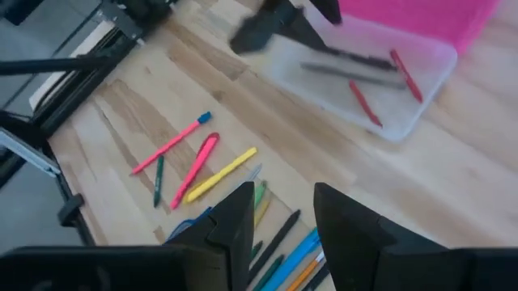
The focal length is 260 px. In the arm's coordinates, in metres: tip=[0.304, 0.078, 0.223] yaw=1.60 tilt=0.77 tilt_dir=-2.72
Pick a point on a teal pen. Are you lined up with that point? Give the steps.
Teal pen: at (310, 242)
Going straight down, the gripper lands at: (336, 226)
Offset right in the picture ~ -0.032 m
Offset up in the picture ~ -0.020 m
Picture right, in the arm's axes = (cos(yaw), sin(yaw)) = (cos(1.60), sin(1.60)) = (-0.029, 1.000)
Picture up, in the arm's axes = (-sin(yaw), cos(yaw)) = (-1.000, -0.029)
Move = offset right * picture right + offset up * picture up = -0.032 * (-0.029, 1.000) + (-0.020) * (-1.000, -0.029) = (0.021, -0.031) m
New position = tip + move = (0.304, 0.078) + (0.021, -0.031) = (0.325, 0.047) m
Distance to move = sqrt(0.021**2 + (-0.031)**2) = 0.037 m
Lined up (within 0.02 m)? 0.037 >= 0.02, so no
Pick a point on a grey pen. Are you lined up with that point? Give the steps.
Grey pen: at (317, 68)
Going straight down, the gripper lands at: (336, 226)
Offset right in the picture ~ -0.007 m
Offset up in the picture ~ 0.233 m
Picture right, in the arm's axes = (cos(yaw), sin(yaw)) = (cos(1.60), sin(1.60)) = (-0.029, 1.000)
Picture up, in the arm's axes = (-sin(yaw), cos(yaw)) = (-1.000, -0.029)
Move = offset right * picture right + offset up * picture up = -0.007 * (-0.029, 1.000) + 0.233 * (-1.000, -0.029) = (-0.233, -0.014) m
New position = tip + move = (0.304, 0.078) + (-0.233, -0.014) = (0.071, 0.064) m
Distance to move = sqrt((-0.233)**2 + (-0.014)**2) = 0.233 m
Lined up (within 0.02 m)? 0.233 >= 0.02, so no
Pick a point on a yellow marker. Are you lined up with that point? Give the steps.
Yellow marker: at (213, 180)
Going straight down, the gripper lands at: (336, 226)
Offset right in the picture ~ -0.173 m
Offset up in the picture ~ 0.067 m
Picture right, in the arm's axes = (cos(yaw), sin(yaw)) = (cos(1.60), sin(1.60)) = (-0.029, 1.000)
Picture up, in the arm's axes = (-sin(yaw), cos(yaw)) = (-1.000, -0.029)
Move = offset right * picture right + offset up * picture up = -0.173 * (-0.029, 1.000) + 0.067 * (-1.000, -0.029) = (-0.062, -0.175) m
New position = tip + move = (0.304, 0.078) + (-0.062, -0.175) = (0.242, -0.097) m
Distance to move = sqrt((-0.062)**2 + (-0.175)**2) = 0.186 m
Lined up (within 0.02 m)? 0.186 >= 0.02, so no
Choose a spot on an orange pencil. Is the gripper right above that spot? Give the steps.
Orange pencil: at (313, 263)
Going straight down, the gripper lands at: (336, 226)
Offset right in the picture ~ -0.029 m
Offset up in the picture ~ -0.044 m
Picture right, in the arm's axes = (cos(yaw), sin(yaw)) = (cos(1.60), sin(1.60)) = (-0.029, 1.000)
Picture up, in the arm's axes = (-sin(yaw), cos(yaw)) = (-1.000, -0.029)
Move = offset right * picture right + offset up * picture up = -0.029 * (-0.029, 1.000) + (-0.044) * (-1.000, -0.029) = (0.045, -0.028) m
New position = tip + move = (0.304, 0.078) + (0.045, -0.028) = (0.349, 0.050) m
Distance to move = sqrt(0.045**2 + (-0.028)**2) = 0.053 m
Lined up (within 0.02 m)? 0.053 >= 0.02, so no
